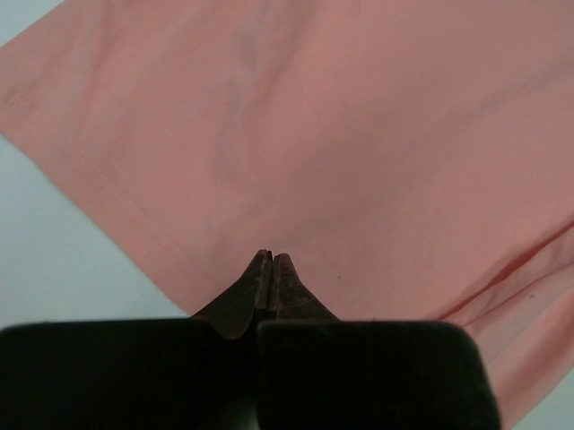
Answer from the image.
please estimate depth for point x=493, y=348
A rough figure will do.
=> About 20 cm
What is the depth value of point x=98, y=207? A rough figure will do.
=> About 20 cm
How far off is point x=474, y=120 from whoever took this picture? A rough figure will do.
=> About 20 cm
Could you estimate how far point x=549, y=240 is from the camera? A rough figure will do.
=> About 20 cm
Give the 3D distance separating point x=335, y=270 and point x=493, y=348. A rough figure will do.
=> About 10 cm
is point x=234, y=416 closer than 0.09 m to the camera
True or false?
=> True
